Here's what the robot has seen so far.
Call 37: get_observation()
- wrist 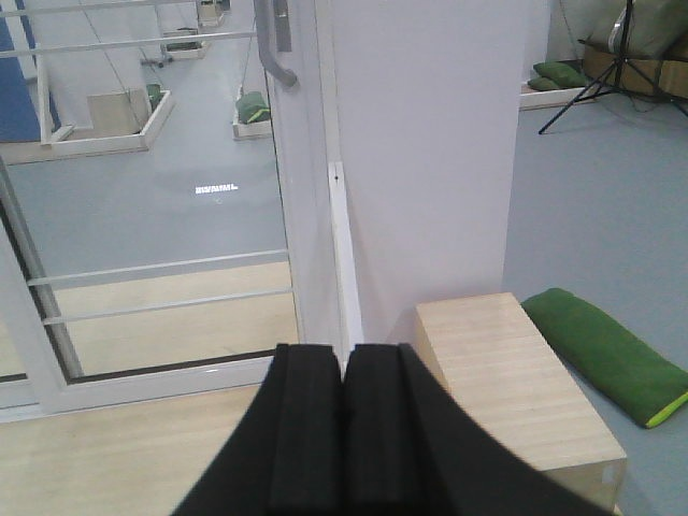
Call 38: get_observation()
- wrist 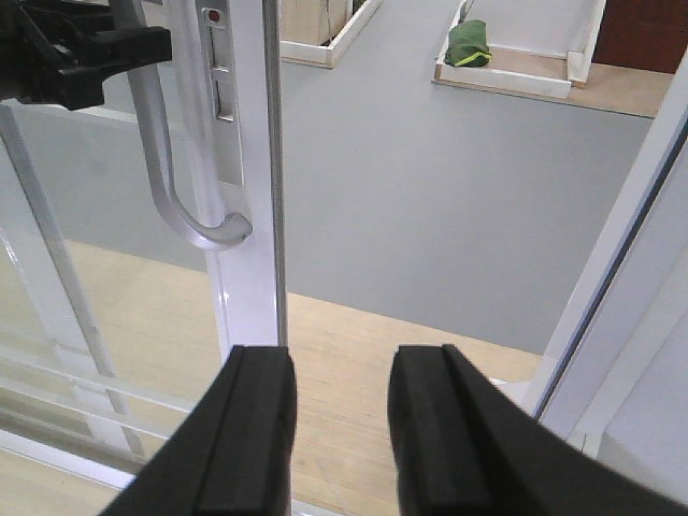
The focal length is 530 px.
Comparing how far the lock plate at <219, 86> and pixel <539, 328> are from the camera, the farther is pixel <539, 328>.
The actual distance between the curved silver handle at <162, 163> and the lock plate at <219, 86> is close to 3.0 in.
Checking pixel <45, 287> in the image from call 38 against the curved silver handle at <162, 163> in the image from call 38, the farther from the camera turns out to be pixel <45, 287> in the image from call 38.
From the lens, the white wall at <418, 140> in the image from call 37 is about 45.0 in away.
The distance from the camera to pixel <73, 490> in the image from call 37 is 44.7 in.
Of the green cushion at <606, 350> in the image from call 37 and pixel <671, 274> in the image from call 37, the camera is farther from pixel <671, 274> in the image from call 37.
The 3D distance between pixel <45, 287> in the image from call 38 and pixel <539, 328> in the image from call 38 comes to 46.4 in.
